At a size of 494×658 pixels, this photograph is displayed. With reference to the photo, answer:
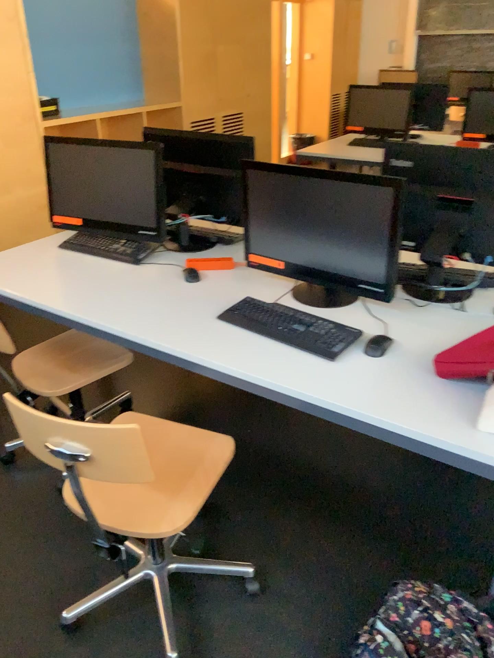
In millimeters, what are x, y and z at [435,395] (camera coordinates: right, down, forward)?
(482, 189, 1394)

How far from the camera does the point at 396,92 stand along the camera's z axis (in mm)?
4504

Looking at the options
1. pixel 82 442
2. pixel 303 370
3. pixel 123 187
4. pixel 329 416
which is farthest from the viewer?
pixel 123 187

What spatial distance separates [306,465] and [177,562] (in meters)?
0.75

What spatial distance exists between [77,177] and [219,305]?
935 mm

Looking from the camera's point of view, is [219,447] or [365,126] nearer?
[219,447]

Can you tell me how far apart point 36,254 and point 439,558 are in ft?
6.49

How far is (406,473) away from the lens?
216cm

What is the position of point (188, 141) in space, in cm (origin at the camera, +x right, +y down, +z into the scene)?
(-25, -79, 239)

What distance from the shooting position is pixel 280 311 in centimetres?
182

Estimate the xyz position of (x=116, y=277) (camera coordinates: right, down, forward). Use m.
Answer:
(-0.51, -0.17, 2.16)

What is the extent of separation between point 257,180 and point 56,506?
4.61 feet

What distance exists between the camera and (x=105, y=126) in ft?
13.7

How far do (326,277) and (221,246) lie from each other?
64 cm

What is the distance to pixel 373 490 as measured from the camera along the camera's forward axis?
2084 mm

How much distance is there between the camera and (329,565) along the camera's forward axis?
1.79 metres

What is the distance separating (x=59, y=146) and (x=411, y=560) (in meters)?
2.10

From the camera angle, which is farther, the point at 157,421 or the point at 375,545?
the point at 375,545

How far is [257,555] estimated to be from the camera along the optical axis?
1834 mm

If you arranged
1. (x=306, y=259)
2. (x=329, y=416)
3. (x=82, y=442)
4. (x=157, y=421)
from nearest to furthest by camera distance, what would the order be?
(x=82, y=442)
(x=329, y=416)
(x=157, y=421)
(x=306, y=259)

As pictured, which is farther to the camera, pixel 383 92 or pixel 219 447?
pixel 383 92

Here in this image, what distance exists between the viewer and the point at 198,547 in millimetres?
1849

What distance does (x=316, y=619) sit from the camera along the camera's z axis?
162cm
